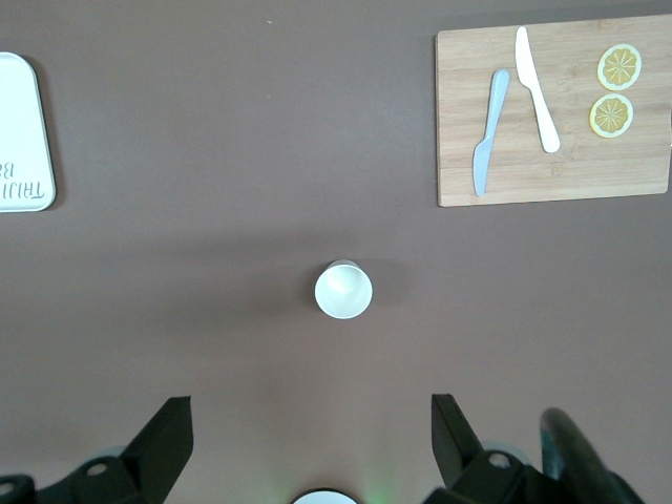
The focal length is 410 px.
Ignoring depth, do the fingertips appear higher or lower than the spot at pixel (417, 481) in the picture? The fingertips are higher in the picture.
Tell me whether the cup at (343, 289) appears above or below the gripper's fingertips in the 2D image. The cup at (343, 289) appears above the gripper's fingertips in the 2D image.
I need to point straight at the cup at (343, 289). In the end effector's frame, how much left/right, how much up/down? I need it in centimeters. Shift 2.2 centimeters to the right and 3.9 centimeters down.
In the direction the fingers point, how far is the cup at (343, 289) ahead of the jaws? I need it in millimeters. Estimated 416 millimeters.
